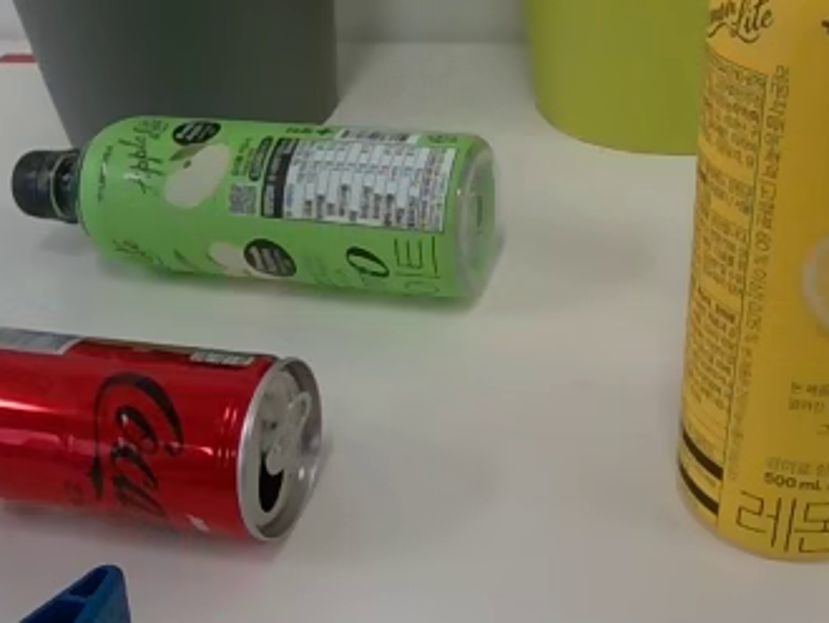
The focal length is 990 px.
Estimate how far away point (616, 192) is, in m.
0.471
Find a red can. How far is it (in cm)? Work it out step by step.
Location: (232, 443)
Opposite edges: (114, 515), (134, 343)
Apparent span = √((134 − 114)² + (515 − 343)²) = 173 px
Actual span ≈ 4.9 cm
Depth = focal length × actual span / apparent span = 990 × 4.9 / 173 = 28.0 cm
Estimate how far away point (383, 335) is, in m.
0.379
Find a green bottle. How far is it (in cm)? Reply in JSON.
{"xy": [300, 204], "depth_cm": 37.0}
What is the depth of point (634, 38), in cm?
47.1
